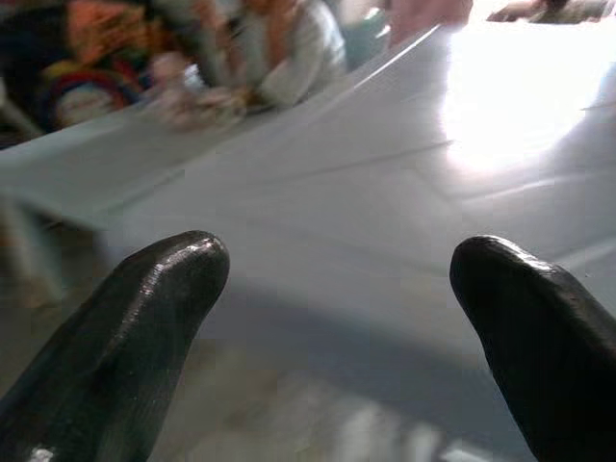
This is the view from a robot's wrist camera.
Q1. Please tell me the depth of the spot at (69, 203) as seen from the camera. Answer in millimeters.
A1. It's 808 millimeters away.

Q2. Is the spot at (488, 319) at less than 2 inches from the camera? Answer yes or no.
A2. no

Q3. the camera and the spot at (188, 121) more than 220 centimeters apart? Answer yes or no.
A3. no

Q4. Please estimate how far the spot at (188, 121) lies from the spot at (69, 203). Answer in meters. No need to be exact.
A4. It comes to 0.35 meters.

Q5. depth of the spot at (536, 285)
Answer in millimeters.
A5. It's roughly 73 millimeters from the lens.

